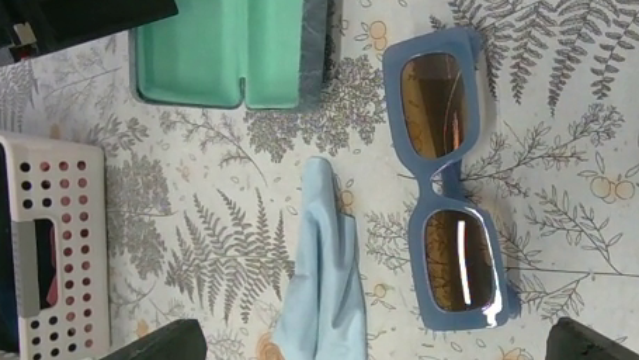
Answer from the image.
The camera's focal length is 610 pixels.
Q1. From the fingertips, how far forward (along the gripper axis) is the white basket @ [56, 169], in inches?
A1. 12in.

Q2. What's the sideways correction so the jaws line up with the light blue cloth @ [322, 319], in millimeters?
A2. Left: 32mm.

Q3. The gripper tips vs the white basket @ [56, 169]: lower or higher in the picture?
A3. Lower.

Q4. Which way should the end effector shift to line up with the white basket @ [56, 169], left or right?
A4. Left.

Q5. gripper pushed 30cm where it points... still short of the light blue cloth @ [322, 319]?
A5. No.

